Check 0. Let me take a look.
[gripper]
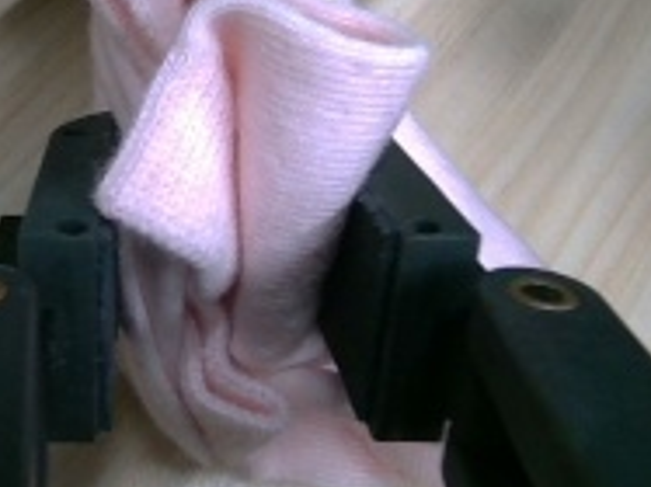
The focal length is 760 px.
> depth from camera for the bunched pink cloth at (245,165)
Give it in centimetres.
8.4 cm
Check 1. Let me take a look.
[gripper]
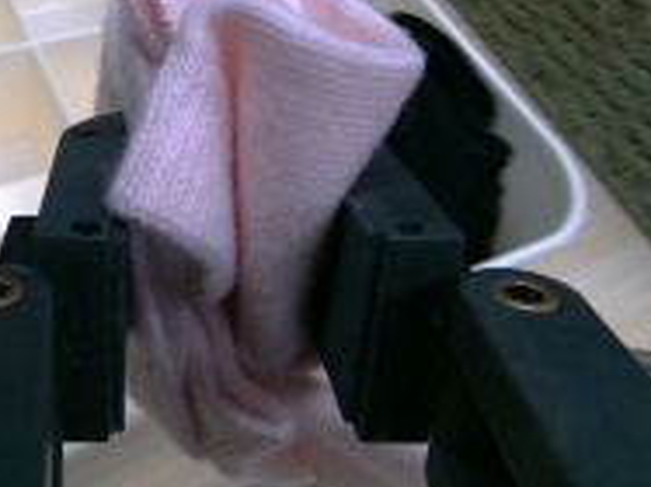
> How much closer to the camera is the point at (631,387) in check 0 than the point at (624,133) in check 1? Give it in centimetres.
25.8 cm
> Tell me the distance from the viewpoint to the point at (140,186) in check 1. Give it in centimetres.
8.3 cm
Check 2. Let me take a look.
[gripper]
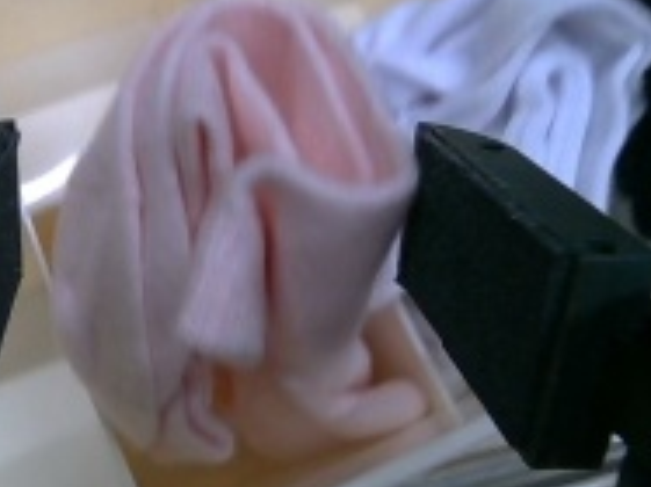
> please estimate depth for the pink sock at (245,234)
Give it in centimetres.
9.8 cm
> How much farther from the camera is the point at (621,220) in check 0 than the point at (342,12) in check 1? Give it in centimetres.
7.5 cm
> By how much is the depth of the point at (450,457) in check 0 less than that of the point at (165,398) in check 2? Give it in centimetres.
2.1 cm
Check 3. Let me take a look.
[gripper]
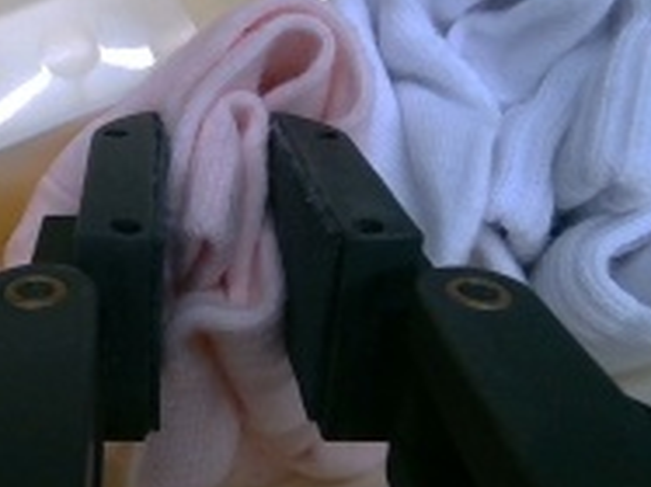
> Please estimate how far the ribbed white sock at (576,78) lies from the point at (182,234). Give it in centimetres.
5.4 cm
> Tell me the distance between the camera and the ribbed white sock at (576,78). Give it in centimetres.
10.3 cm
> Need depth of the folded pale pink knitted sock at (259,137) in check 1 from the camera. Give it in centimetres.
8.7 cm
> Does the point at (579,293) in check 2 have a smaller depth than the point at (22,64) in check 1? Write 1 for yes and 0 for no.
1
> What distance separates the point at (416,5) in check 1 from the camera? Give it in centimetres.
24.9 cm
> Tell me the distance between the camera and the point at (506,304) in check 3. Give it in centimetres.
7.5 cm
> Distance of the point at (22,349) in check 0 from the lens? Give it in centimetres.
6.2 cm
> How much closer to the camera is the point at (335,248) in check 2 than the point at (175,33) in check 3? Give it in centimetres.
5.5 cm
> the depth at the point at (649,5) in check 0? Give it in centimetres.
18.7 cm
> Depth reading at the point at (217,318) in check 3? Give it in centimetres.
8.7 cm
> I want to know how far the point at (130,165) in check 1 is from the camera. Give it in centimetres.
8.4 cm
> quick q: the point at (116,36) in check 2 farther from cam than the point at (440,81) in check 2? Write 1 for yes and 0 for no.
1
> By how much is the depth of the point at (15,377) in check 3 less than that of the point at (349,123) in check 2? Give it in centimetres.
4.9 cm
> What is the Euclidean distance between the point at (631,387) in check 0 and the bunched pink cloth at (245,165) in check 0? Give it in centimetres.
4.2 cm
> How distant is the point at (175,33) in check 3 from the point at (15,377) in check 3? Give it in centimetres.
11.6 cm
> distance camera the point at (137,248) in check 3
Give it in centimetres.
7.1 cm
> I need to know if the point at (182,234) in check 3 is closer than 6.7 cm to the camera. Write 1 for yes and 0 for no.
0
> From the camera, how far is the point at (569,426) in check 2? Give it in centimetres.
8.7 cm
